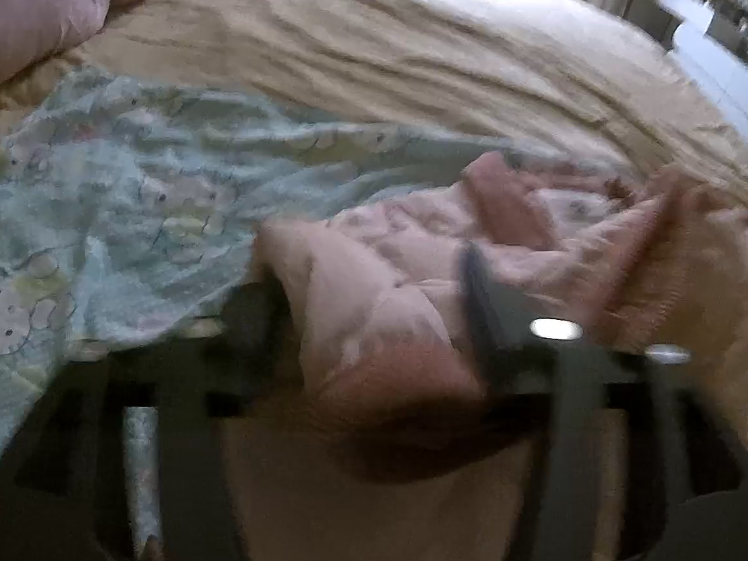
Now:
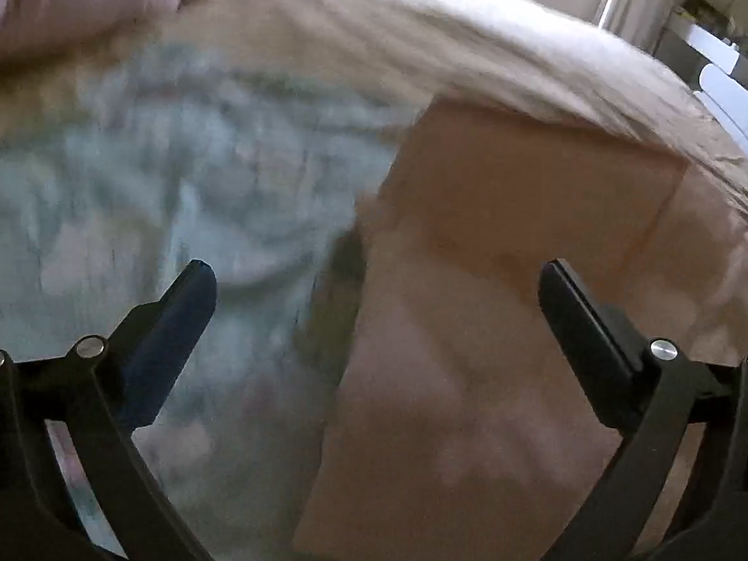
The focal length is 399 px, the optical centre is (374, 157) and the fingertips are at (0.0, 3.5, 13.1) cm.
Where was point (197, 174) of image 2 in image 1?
[104, 220]
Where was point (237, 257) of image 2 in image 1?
[141, 308]
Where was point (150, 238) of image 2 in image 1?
[61, 296]
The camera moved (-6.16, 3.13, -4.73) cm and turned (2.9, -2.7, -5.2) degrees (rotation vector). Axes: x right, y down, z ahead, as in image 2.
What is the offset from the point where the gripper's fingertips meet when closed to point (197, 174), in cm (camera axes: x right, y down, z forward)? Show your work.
Match in image 1: (104, 220)
Lens distortion: too large to triangulate
Depth by eye ≈ 33.7 cm
Right of the camera ≈ -16.1 cm
Down from the camera ≈ 1.6 cm
From the fingertips = (right, down, depth) − fingertips = (-16.1, 1.6, 33.7) − (0.0, 3.5, 13.1) = (-16.1, -1.9, 20.6) cm
Between the fingers? no
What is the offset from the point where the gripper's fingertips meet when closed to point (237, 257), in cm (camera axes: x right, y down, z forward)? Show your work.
Match in image 1: (141, 308)
Lens distortion: too large to triangulate
Depth by eye ≈ 28.1 cm
Right of the camera ≈ -10.3 cm
Down from the camera ≈ 7.6 cm
From the fingertips = (right, down, depth) − fingertips = (-10.3, 7.6, 28.1) − (0.0, 3.5, 13.1) = (-10.3, 4.1, 15.0) cm
Between the fingers? no
